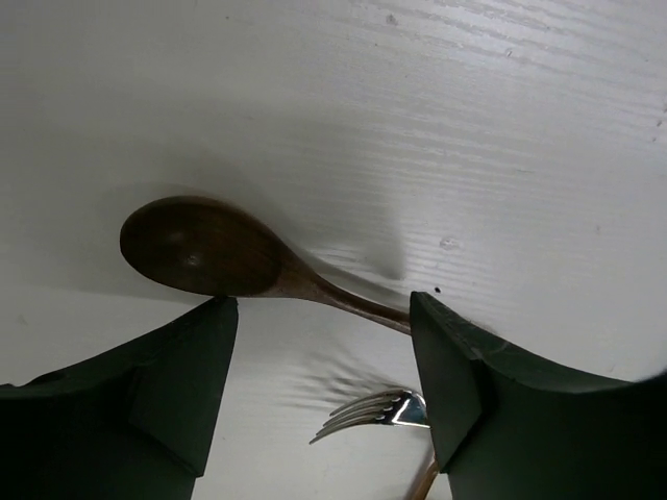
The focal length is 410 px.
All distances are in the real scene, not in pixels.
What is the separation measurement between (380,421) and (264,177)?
13.3 cm

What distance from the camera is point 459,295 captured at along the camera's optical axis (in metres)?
0.165

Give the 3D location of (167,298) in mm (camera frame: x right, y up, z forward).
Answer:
(-60, -15, 144)

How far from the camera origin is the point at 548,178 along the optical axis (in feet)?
0.464

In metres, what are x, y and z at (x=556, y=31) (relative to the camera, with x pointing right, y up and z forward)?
(0.063, 0.064, 0.116)

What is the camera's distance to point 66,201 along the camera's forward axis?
12.1cm

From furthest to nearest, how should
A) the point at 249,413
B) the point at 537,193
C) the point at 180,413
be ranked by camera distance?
the point at 249,413
the point at 537,193
the point at 180,413

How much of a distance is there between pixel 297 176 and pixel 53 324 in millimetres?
102

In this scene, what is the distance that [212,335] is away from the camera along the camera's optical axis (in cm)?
12.1

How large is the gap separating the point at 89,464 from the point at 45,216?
0.290 feet

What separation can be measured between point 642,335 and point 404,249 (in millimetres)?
140

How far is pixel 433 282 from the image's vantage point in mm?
159

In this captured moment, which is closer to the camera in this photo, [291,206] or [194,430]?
[194,430]

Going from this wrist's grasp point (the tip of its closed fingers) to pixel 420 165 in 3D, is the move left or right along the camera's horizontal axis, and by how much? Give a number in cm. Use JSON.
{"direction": "right", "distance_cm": 3.3}

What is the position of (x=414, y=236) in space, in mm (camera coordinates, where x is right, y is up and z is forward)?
(28, 7, 146)

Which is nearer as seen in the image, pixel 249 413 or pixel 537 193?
pixel 537 193

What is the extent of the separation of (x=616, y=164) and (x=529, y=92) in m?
0.047

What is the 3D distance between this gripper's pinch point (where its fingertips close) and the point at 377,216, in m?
0.037

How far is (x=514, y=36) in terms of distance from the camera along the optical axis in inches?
4.52

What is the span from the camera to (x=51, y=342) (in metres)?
0.147

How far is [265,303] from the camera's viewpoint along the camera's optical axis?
0.499 ft

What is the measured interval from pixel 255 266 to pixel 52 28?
8.1cm

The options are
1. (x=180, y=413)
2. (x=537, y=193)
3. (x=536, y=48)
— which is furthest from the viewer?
(x=537, y=193)

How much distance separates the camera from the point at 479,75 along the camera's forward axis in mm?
119

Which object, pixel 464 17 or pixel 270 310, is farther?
pixel 270 310

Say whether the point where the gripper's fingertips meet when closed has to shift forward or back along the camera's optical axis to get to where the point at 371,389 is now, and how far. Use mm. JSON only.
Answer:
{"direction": "forward", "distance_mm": 38}

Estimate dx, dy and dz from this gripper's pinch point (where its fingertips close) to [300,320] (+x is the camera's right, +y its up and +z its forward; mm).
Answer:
(-8, -9, 10)
